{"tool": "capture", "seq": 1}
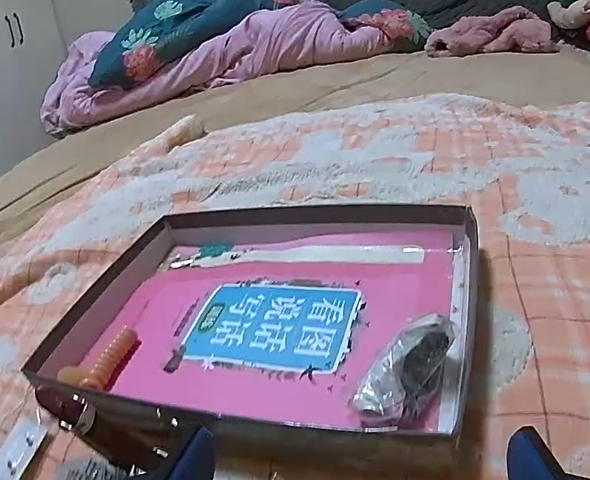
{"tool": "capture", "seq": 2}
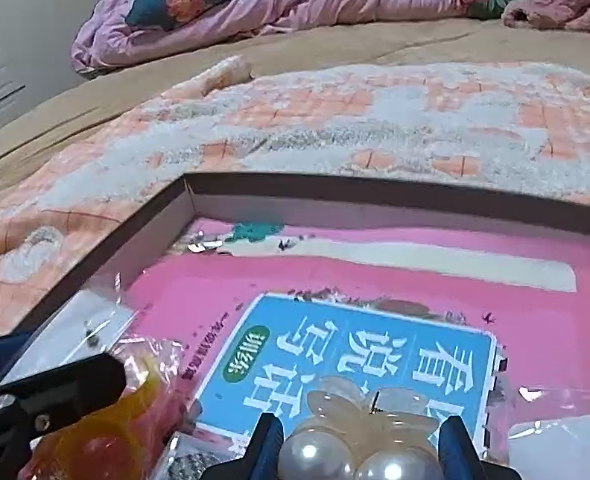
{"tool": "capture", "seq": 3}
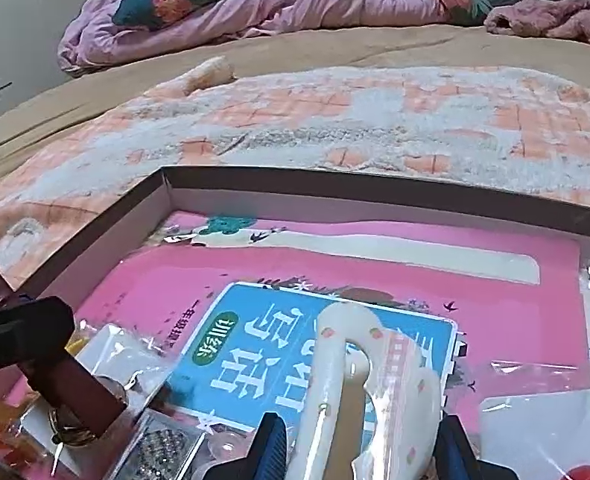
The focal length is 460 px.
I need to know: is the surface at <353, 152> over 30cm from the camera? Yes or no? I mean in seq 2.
yes

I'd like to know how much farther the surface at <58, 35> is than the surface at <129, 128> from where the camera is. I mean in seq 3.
about 169.3cm

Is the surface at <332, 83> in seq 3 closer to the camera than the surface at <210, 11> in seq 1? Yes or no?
yes

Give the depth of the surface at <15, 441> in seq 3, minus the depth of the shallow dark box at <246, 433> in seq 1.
-7.0cm

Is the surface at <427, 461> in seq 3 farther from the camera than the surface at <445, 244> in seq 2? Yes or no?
no

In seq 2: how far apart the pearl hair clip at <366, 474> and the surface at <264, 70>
about 86.8cm

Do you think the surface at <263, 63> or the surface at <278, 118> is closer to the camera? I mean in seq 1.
the surface at <278, 118>

